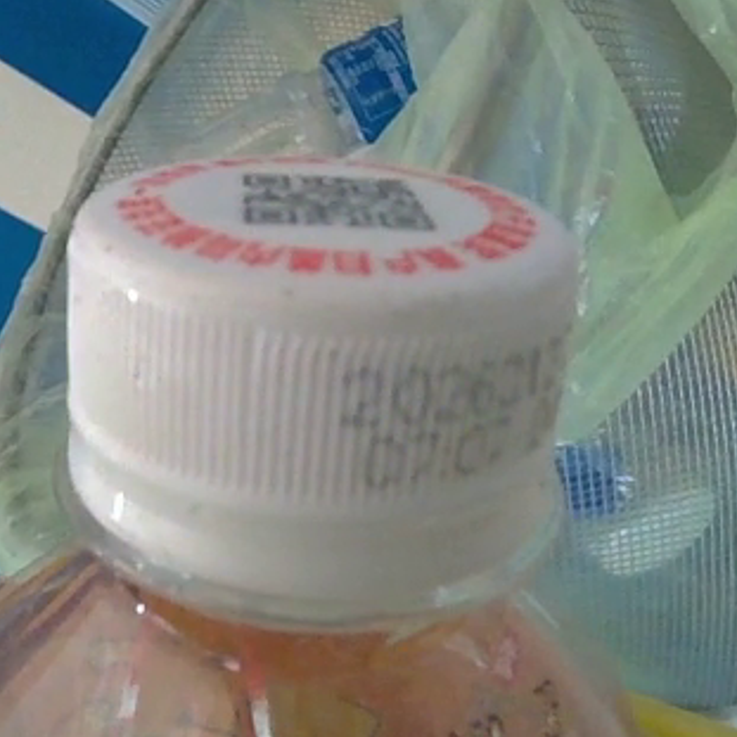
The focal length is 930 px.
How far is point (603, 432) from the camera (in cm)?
24.1
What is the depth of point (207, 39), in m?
0.367
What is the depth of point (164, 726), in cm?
6.3
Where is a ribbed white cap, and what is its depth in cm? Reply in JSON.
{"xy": [318, 344], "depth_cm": 5.7}
